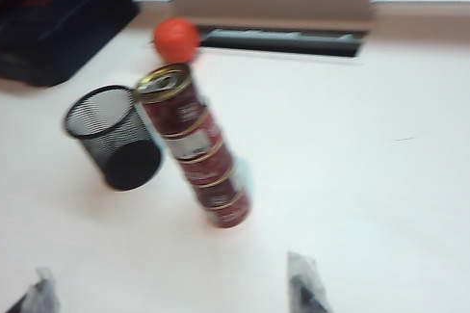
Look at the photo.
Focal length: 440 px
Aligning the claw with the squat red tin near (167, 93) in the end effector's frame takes 3.2 cm to the left and 8.6 cm down.
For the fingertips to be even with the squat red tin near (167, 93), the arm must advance 24.2 cm.
